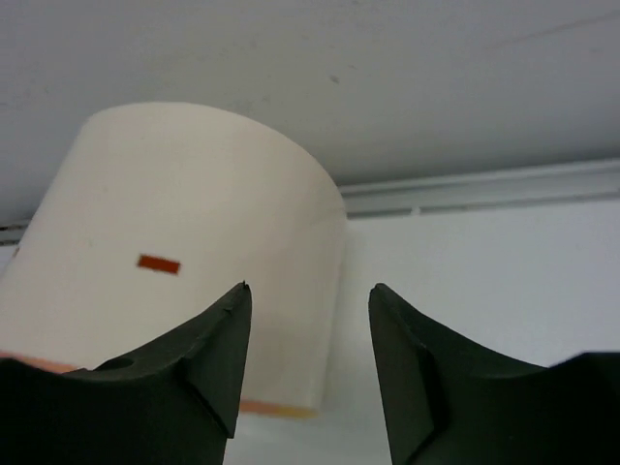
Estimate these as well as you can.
So which is further, point (476, 286) or point (184, 212)? point (476, 286)
Which is closer to where the photo was taken from, point (360, 273) or point (515, 393)? point (515, 393)
What depth would a depth sensor at the camera report for point (205, 45)? Measure in inches. Digits only. 13.3
Checking: how far is point (212, 57) from my camera right now? Measure in inches. Digits only. 13.8
What's the camera depth reading for point (312, 85)? Measure in inches. Digits only. 14.5
How far would I have to move to get from point (212, 57) to point (184, 212) in a straight line? Measure in inches. Digits only. 8.3
